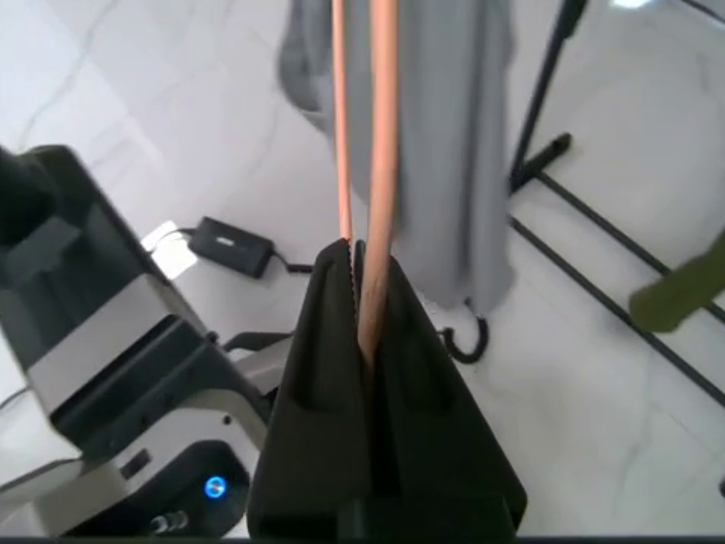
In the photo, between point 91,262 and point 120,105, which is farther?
point 120,105

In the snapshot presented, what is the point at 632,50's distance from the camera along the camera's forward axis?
136.4cm

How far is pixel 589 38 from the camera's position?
4.574 feet

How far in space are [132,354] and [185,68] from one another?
1.347 m

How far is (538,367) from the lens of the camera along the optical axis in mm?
1075

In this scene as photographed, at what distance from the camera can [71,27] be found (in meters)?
1.568

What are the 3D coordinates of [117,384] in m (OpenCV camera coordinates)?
(-0.208, 0.095, 0.391)

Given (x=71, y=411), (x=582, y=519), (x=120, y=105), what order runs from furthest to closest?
(x=120, y=105)
(x=582, y=519)
(x=71, y=411)

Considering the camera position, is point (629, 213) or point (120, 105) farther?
point (120, 105)

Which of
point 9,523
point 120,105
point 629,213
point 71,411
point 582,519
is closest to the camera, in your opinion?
point 9,523

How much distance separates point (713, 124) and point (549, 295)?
60.7 cm

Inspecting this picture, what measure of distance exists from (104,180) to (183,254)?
0.358m

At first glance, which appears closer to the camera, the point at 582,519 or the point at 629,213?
the point at 582,519

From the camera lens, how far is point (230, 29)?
1535 millimetres

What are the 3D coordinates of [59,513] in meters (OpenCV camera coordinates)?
(-0.216, 0.173, 0.324)

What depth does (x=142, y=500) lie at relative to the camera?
363 millimetres

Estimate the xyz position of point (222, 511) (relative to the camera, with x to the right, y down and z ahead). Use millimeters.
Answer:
(-110, 188, 370)

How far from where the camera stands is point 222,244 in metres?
1.190

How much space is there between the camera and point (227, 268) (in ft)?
3.967

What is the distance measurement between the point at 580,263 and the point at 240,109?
0.998m

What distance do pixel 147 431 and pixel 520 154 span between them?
97.9 cm

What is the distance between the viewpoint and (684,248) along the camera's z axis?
1148 mm

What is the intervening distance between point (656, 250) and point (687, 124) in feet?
1.176
